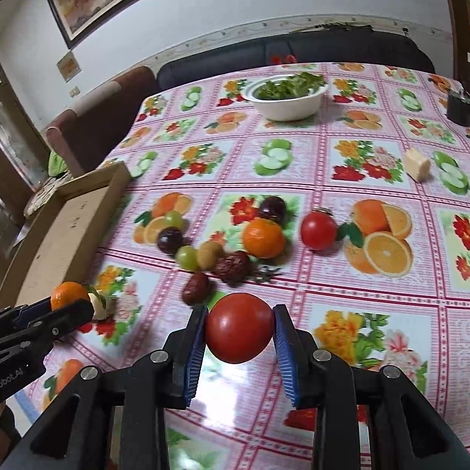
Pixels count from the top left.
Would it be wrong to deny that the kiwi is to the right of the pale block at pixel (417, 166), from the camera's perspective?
no
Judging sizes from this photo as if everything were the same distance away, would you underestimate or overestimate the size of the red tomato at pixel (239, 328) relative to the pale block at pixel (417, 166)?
overestimate
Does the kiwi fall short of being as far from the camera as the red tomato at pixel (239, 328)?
no
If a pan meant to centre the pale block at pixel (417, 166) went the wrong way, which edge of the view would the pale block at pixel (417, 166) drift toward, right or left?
right
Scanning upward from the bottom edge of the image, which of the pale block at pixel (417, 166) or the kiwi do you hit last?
the pale block
